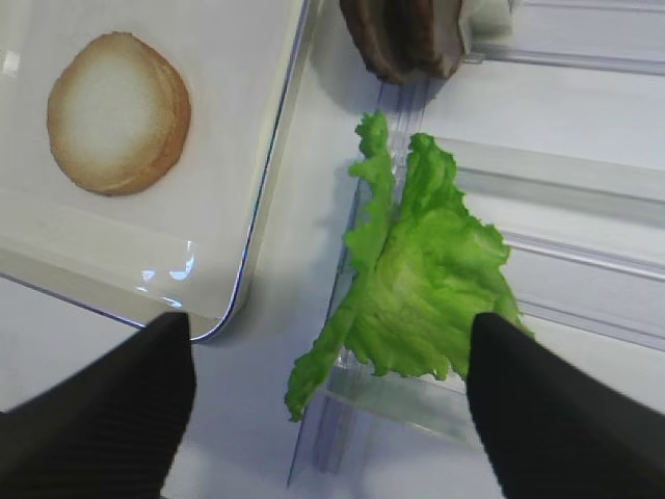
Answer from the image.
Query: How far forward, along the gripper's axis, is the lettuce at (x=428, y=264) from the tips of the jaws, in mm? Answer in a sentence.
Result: The lettuce at (x=428, y=264) lies ahead of the gripper tips, along the gripper axis, by 49 mm.
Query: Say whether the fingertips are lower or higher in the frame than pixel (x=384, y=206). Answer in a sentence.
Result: The fingertips are lower in the frame.
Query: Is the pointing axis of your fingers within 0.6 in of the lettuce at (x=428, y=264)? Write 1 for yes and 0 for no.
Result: 0
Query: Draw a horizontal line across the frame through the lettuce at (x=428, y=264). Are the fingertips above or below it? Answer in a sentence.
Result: In the frame, the fingertips are below the lettuce at (x=428, y=264).
